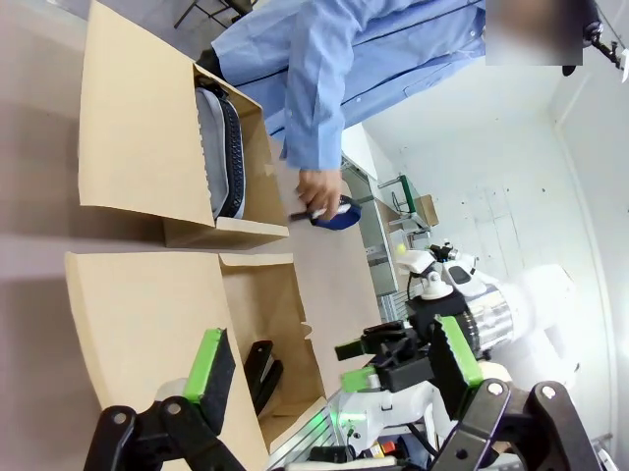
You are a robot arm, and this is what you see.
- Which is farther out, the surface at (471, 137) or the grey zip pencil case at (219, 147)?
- The surface at (471, 137).
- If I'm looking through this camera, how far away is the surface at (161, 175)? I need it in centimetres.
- Around 32.5 cm.
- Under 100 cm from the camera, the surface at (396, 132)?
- No.
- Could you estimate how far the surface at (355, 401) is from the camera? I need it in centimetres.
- Around 101.0 cm.
